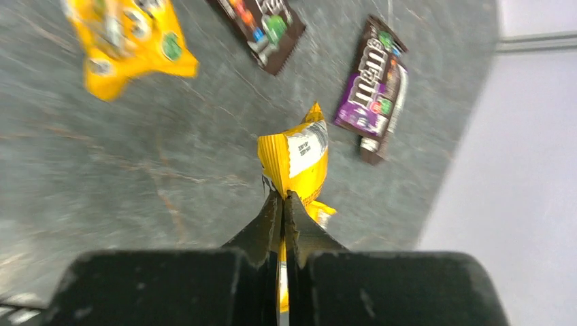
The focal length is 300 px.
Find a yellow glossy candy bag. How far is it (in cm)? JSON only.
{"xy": [128, 32], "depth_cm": 15.3}
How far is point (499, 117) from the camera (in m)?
0.61
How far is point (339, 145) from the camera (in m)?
0.33
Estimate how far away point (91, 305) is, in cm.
3.0
